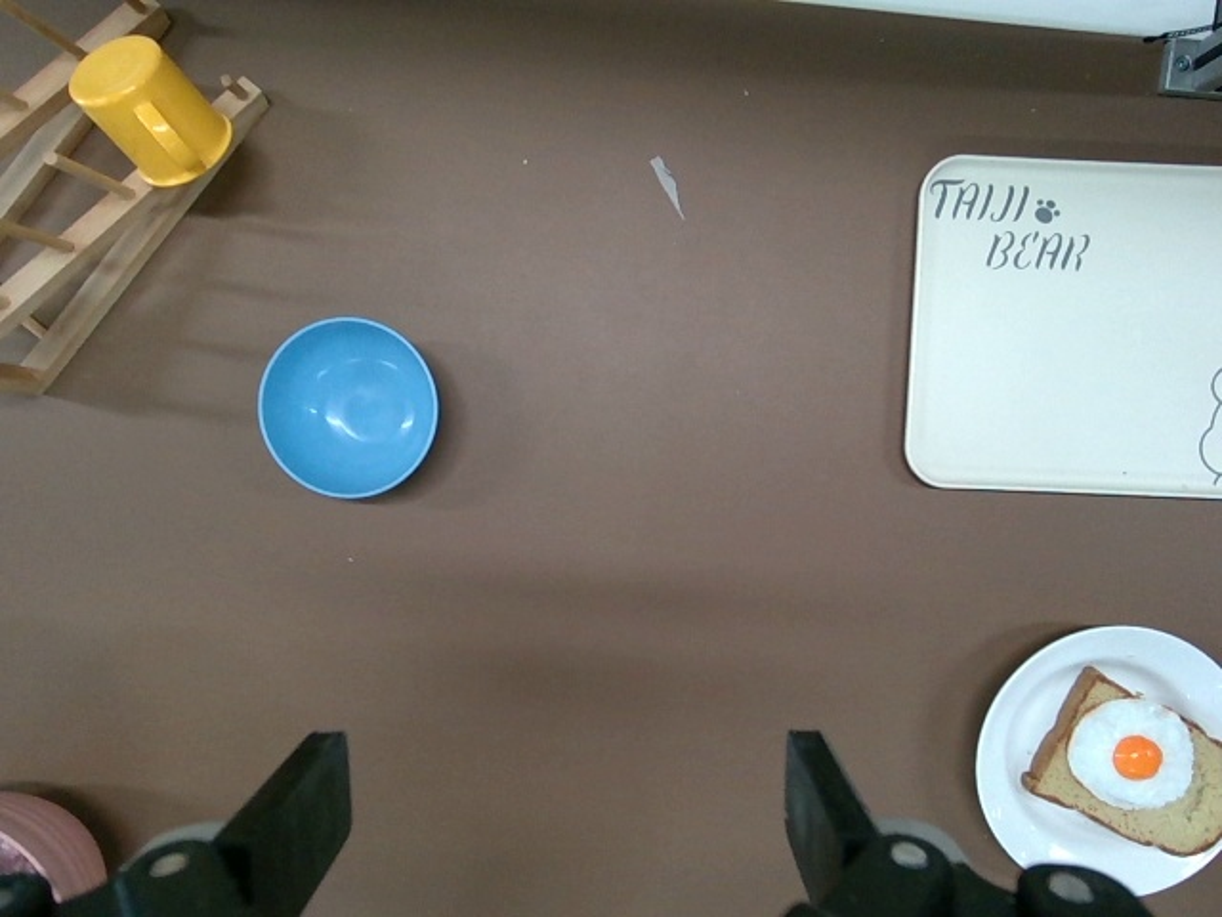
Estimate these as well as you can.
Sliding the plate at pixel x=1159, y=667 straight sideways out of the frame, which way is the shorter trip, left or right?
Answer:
right
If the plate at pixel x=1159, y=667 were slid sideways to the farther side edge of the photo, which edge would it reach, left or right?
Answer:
left
